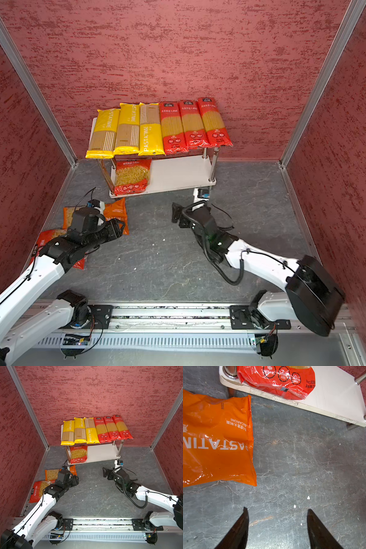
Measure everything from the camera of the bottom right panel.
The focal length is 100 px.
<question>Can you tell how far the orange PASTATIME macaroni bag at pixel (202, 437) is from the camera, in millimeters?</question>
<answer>approx. 160 mm</answer>
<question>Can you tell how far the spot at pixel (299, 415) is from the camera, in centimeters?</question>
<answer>approx. 33.1 cm</answer>
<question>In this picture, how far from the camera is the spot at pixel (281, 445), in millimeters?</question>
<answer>approx. 281 mm</answer>
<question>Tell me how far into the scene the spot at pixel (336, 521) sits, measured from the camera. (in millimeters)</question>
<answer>approx. 301 mm</answer>
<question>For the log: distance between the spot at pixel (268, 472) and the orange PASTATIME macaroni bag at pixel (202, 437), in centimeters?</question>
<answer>approx. 14.5 cm</answer>
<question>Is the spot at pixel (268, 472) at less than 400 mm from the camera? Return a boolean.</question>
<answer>true</answer>
